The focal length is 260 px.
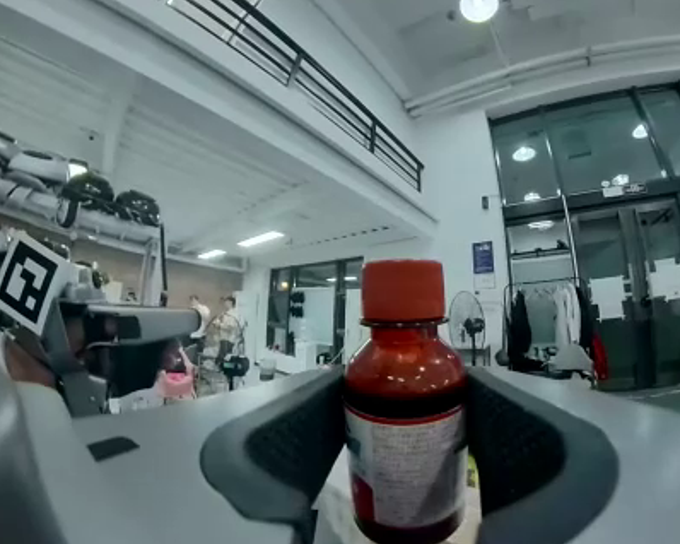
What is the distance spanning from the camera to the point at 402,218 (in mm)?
3205

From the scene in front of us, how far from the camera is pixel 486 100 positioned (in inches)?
137.42

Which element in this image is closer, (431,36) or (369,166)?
(369,166)

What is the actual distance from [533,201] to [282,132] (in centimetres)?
356.4

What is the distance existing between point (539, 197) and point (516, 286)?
1517 millimetres

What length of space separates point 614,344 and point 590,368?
1.10 m

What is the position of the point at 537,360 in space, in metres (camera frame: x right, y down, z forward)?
(2.687, 1.336, 2.907)

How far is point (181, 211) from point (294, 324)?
3.56m

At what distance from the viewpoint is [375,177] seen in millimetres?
2748

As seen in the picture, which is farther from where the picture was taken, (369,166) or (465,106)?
(465,106)

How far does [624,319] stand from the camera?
2142mm

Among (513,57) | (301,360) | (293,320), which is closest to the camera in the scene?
(513,57)

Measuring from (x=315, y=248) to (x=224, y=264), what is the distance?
2831 millimetres

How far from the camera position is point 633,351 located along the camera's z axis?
201.2 cm

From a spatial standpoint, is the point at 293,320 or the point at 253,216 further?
the point at 293,320

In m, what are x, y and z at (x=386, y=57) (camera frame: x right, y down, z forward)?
(0.635, -3.739, 3.611)

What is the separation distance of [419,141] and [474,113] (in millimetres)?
1154

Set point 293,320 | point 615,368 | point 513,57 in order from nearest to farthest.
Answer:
point 615,368
point 513,57
point 293,320

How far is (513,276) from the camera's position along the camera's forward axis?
3266 millimetres

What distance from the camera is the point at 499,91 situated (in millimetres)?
3121

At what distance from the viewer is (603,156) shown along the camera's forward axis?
239.7 cm

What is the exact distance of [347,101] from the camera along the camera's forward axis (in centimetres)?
291.4

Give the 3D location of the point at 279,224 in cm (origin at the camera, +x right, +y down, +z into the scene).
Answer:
(-110.3, -82.5, 469.5)
